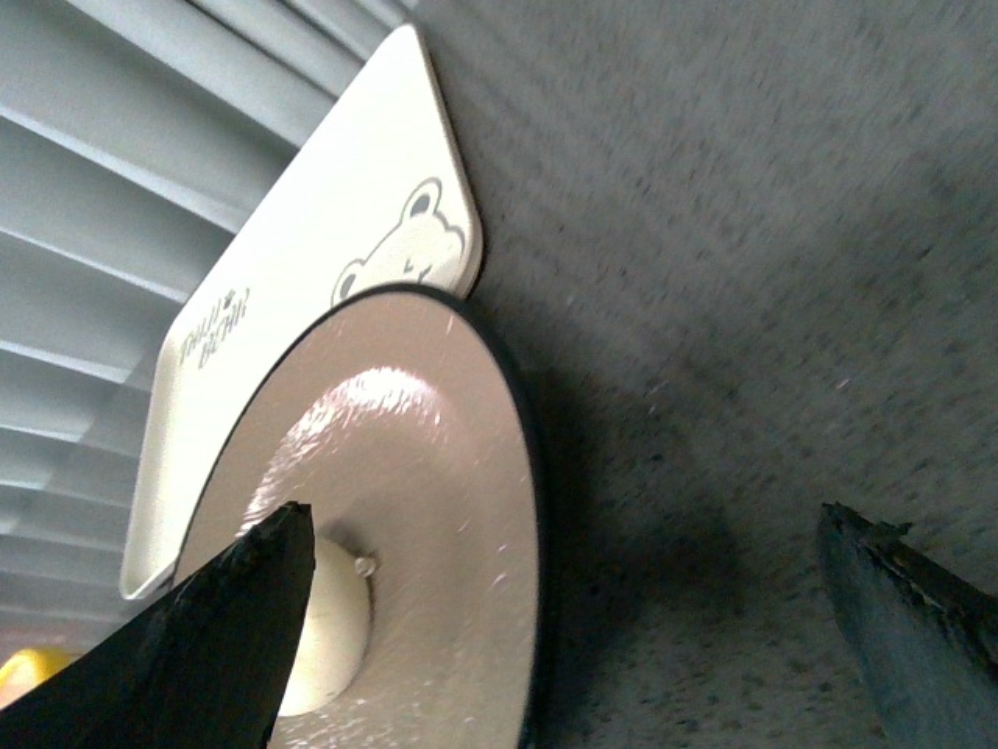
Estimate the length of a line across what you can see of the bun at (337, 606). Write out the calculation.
Real size ≈ 5.0 cm
Endpoints: (317, 708), (349, 552)
Size in pixels = √((349 - 317)² + (708 - 552)²) = 159 px
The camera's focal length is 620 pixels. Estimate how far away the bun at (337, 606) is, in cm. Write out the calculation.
Distance = focal length · real size / size in pixels = 620 · 5.0 / 159 = 19.5 cm
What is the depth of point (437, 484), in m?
0.206
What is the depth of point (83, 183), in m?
0.539
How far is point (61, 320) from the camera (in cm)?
63.7
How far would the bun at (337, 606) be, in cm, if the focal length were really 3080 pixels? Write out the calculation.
Distance = focal length · real size / size in pixels = 3080 · 5.0 / 159 = 96.9 cm
